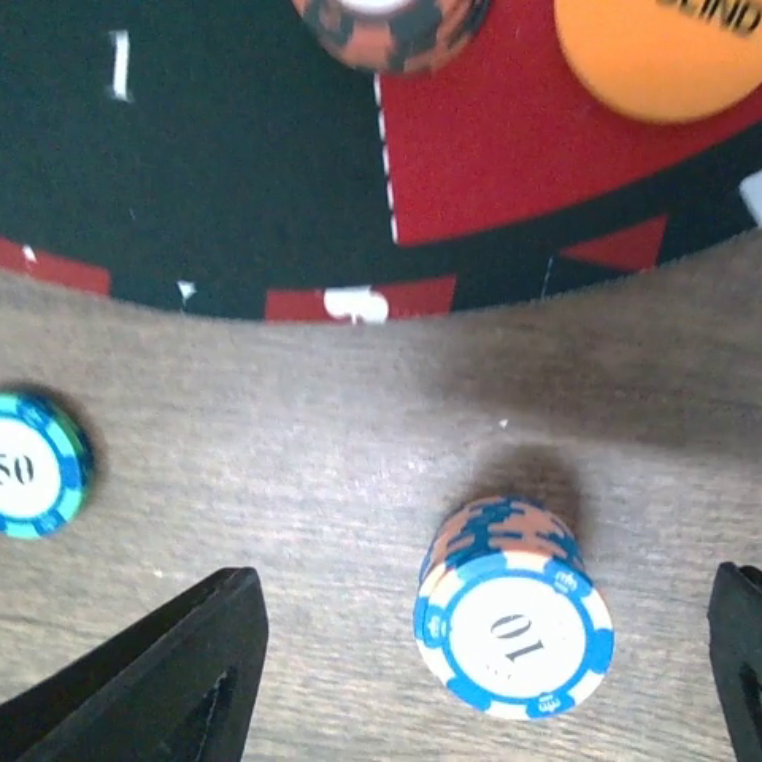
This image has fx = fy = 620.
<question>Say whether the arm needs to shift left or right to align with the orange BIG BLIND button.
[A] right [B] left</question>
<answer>A</answer>
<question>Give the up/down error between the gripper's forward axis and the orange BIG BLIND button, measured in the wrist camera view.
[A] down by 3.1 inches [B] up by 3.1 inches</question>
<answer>B</answer>
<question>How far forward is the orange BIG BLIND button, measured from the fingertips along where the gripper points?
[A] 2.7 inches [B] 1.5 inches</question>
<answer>A</answer>
